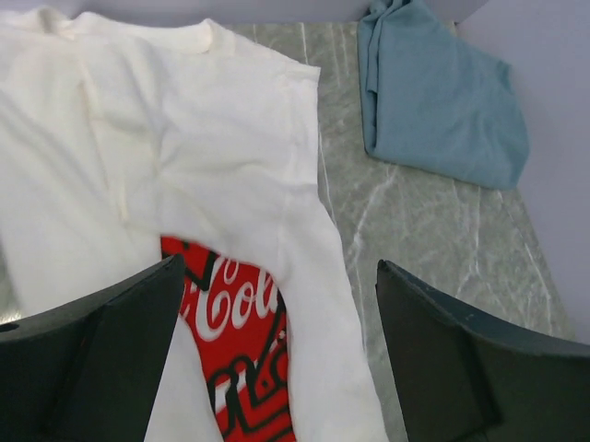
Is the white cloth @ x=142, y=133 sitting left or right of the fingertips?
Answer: left
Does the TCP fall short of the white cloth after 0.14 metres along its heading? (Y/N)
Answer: Y
